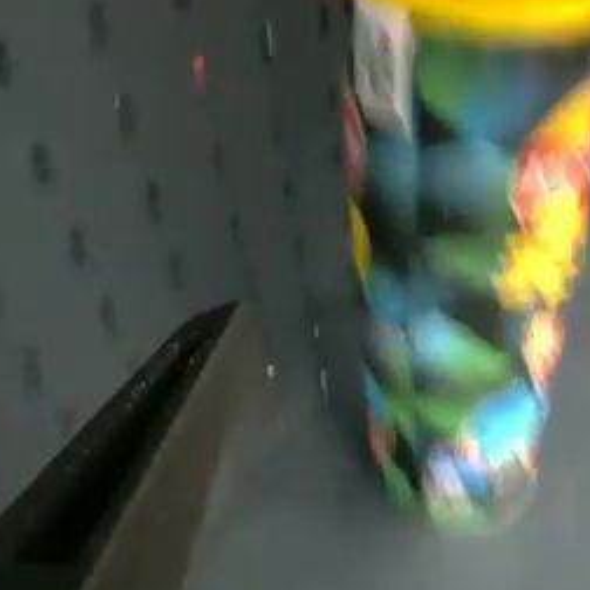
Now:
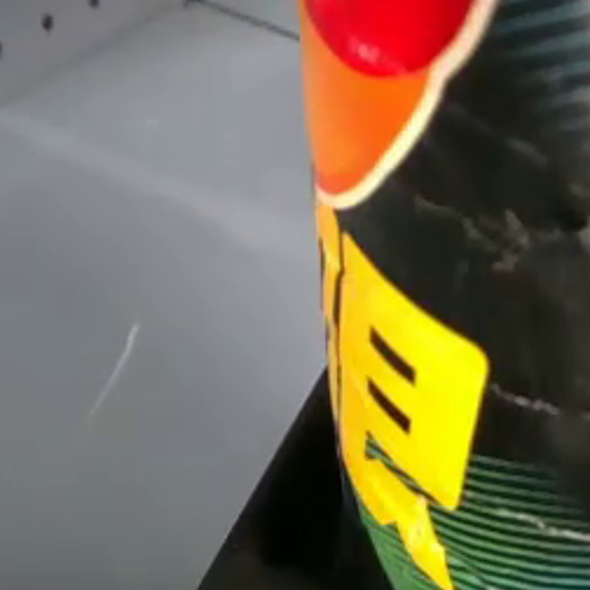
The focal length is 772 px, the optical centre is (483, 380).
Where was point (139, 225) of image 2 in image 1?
[576, 409]
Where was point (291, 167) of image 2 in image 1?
out of view
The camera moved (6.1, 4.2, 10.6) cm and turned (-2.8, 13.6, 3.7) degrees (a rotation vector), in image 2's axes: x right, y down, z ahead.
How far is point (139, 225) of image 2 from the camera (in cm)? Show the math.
Match in image 1: (576, 409)
Lens distortion: small
Without the rotation = (576, 409) rotated by (2.8, -13.6, -3.7) degrees = (392, 371)
Disparity in x = 392 - 139 = 253 px
Pixels from centre = 392 - 483 = -91 px
Depth = (focal length · move right - pixels from centre · move ahead) / disparity = (772 · 6.1 - (-91) · 10.6) / 253 = (4709.2 - (-964.6)) / 253 = 5673.8 / 253 = 22.4 cm
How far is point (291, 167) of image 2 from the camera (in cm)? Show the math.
Match in image 1: out of view, so can't triangulate
Depth by eye ≈ 26.1 cm
